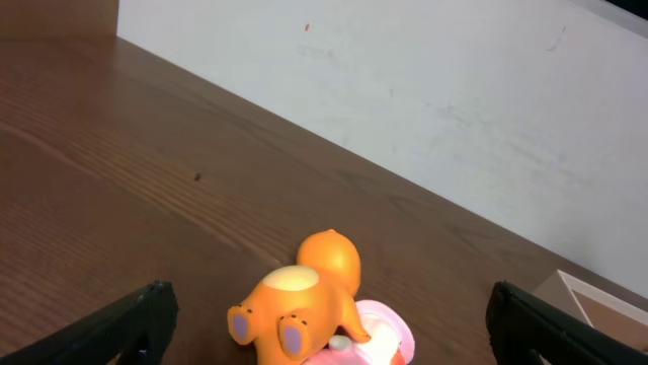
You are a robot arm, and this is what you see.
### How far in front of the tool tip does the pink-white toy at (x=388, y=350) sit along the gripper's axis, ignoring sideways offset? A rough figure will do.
9 centimeters

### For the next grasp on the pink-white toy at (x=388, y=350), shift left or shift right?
right

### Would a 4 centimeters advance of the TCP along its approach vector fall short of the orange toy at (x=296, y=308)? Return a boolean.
true

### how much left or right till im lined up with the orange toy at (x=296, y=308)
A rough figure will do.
left 2 centimeters

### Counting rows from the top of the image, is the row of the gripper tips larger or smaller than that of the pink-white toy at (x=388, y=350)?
smaller

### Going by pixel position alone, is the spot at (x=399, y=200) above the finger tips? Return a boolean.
true

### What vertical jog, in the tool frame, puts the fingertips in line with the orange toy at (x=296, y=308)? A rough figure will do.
down 9 centimeters

